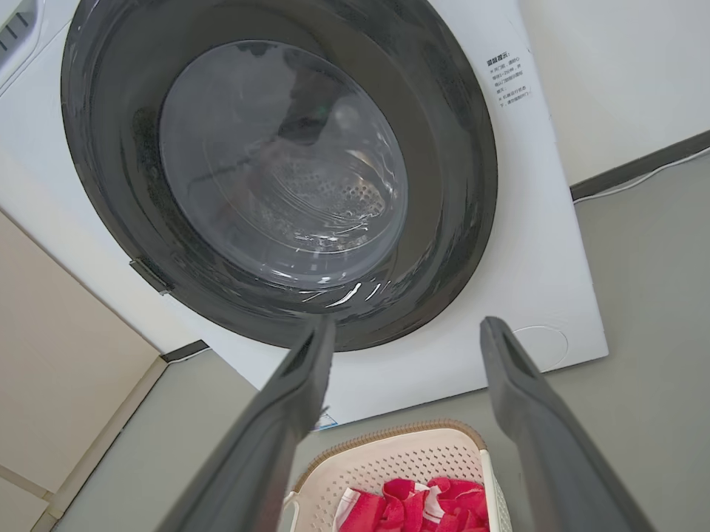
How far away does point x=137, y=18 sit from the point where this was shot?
approx. 367 mm
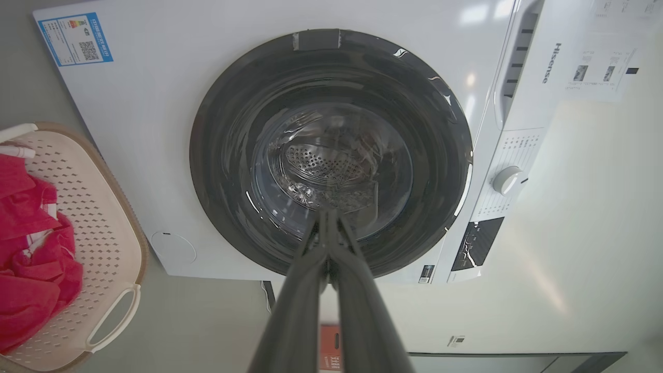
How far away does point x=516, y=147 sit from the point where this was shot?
approx. 451 mm
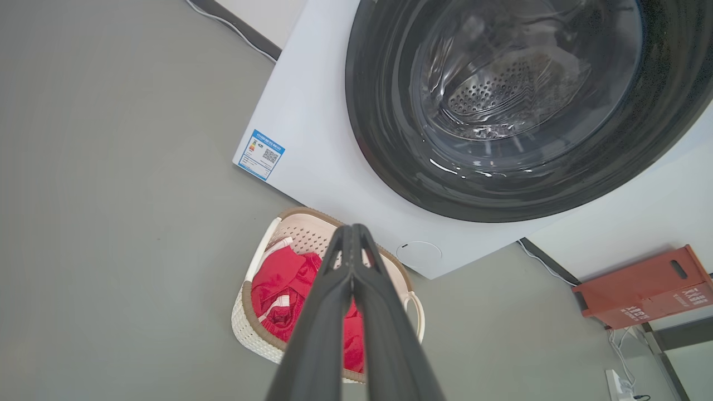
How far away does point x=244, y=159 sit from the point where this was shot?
approx. 610 mm
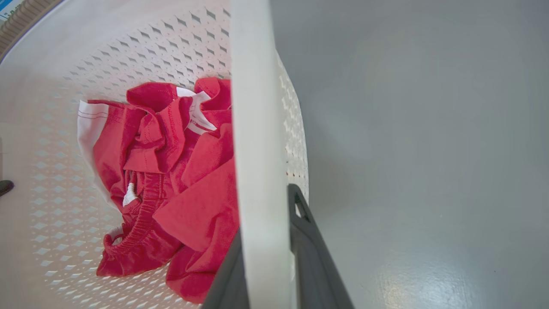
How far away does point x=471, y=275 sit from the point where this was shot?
approx. 152 mm
